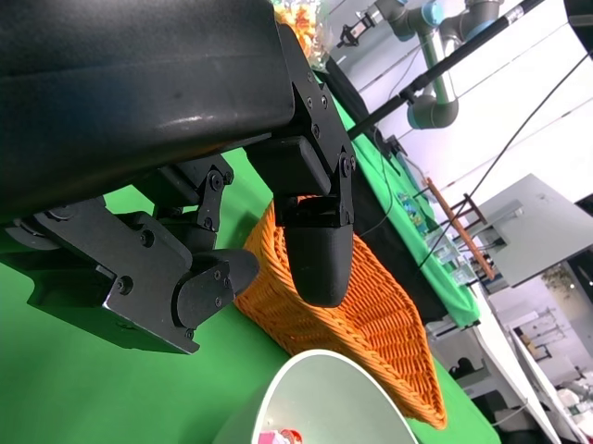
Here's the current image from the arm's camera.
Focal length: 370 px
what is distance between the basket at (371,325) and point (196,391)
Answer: roughly 11.9 inches
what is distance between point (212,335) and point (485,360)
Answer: roughly 47.1 inches
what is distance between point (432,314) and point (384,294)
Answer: roughly 23.4 inches
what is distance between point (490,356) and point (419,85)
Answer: roughly 36.7 inches
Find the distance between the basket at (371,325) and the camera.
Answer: roughly 20.1 inches
